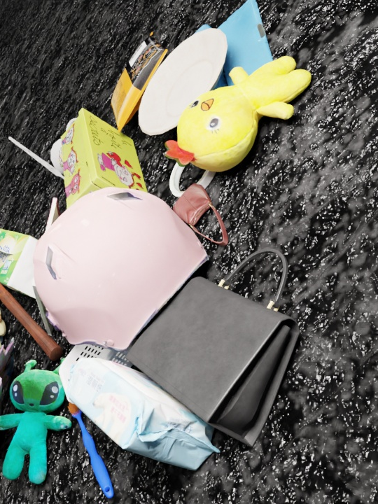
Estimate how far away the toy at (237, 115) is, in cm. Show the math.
Edge pixels: (179, 164), (294, 59)
Physical span ≈ 20.9 cm
Apparent span = √((294 − 179)² + (164 − 59)²) = 156 px
Focal length ≈ 640 px
Depth = focal length × physical span / apparent span = 640 × 20.9 / 156 = 85.7 cm
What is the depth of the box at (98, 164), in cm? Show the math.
Edge pixels: (83, 108), (100, 188)
Physical span ≈ 13.8 cm
Apparent span = √((100 − 83)² + (188 − 108)²) = 82 px
Depth = focal length × physical span / apparent span = 640 × 13.8 / 82 = 107.7 cm
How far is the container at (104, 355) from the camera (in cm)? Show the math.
Edge pixels: (64, 387), (124, 352)
Physical span ≈ 9.8 cm
Apparent span = √((124 − 64)² + (387 − 352)²) = 69 px
Depth = focal length × physical span / apparent span = 640 × 9.8 / 69 = 90.9 cm
